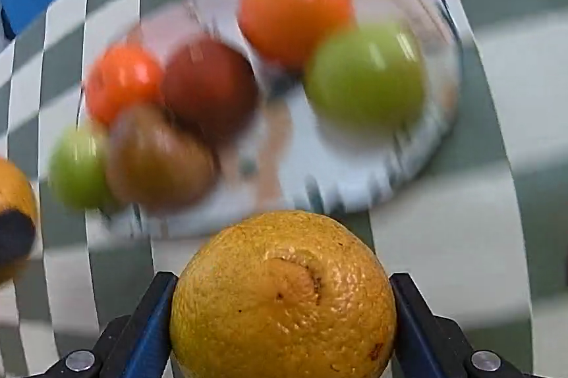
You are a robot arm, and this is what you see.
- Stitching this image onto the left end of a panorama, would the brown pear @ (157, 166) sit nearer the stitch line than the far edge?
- No.
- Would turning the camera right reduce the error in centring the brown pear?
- No.
